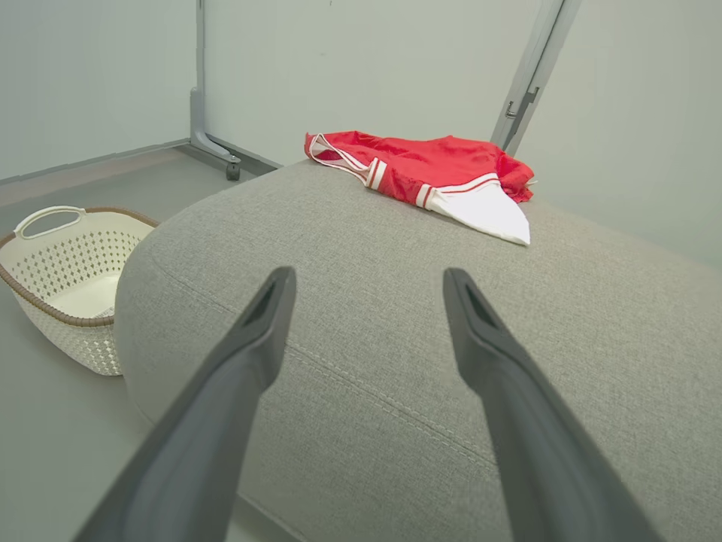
Relative to the camera, the spot at (37, 19) sits at a depth of 73.6 centimetres.
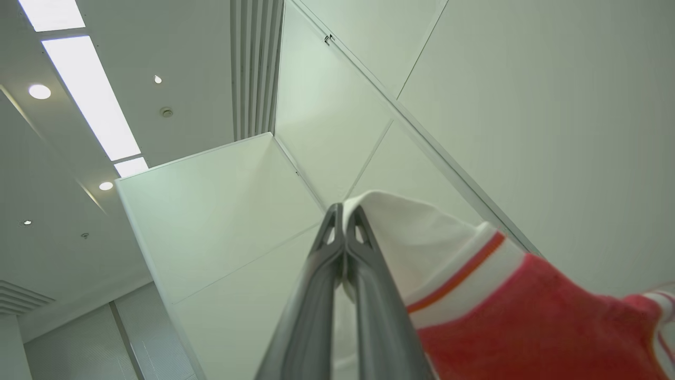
Relative to the camera, the spot at (192, 329) sits at a depth of 89.6 centimetres.
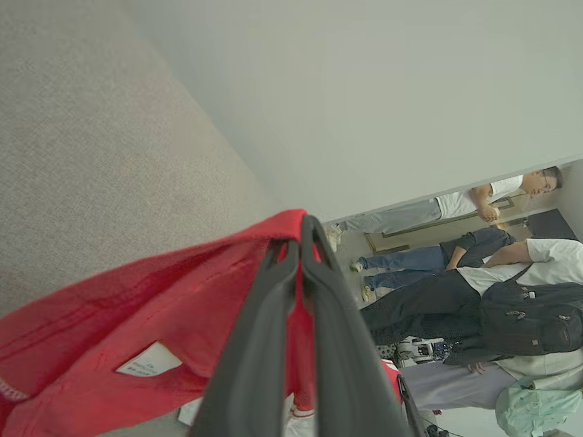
Relative to the camera, the spot at (14, 286) sits at a depth of 18.7 centimetres.
